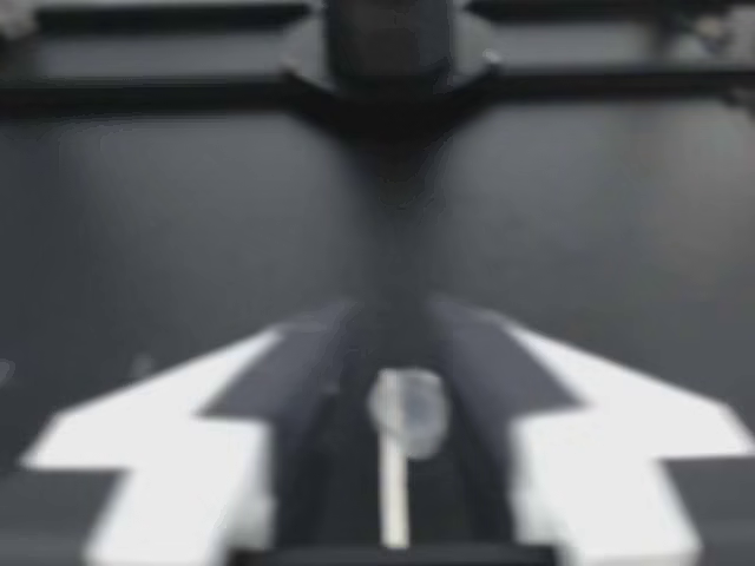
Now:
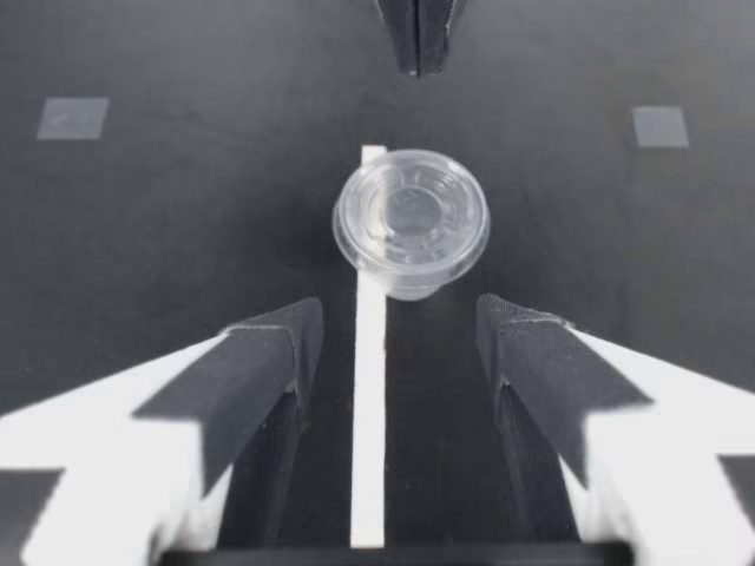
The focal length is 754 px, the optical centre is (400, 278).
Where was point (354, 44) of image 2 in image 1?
[380, 322]
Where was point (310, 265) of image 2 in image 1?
[359, 449]
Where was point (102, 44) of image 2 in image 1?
[233, 329]
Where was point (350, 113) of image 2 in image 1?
[379, 362]
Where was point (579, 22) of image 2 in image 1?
[513, 303]
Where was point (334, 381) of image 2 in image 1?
[376, 512]
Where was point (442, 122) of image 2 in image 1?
[433, 364]
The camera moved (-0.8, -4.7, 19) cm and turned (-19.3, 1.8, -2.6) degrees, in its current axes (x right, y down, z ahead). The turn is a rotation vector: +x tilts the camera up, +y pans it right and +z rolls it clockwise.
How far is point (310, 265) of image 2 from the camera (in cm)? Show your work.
Same point in image 1: (359, 449)
Lens distortion: small
Without the rotation = (359, 449) rotated by (19.3, -1.8, 2.6) degrees = (334, 189)
Parallax in y = 189 - 265 = -76 px
Pixels from centre = 189 - 278 = -89 px
Depth = (focal length × move down - pixels from centre × move ahead) / parallax = (754 × (-4.7) - (-89) × 19) / (-76) = (-3543.8 - (-1691)) / (-76) = -1852.8 / (-76) = 24.4 cm
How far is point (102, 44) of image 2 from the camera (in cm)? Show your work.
Same point in image 1: (233, 329)
Lens distortion: small
Without the rotation = (233, 329) rotated by (19.3, -1.8, 2.6) degrees = (205, 61)
Parallax in x = 205 - 102 = 103 px
Pixels from centre = 205 - 400 = -195 px
Depth = (focal length × move right - pixels from centre × move ahead) / parallax = (754 × (-0.8) - (-195) × 19) / 103 = (-603.2 - (-3705)) / 103 = 3101.8 / 103 = 30.1 cm
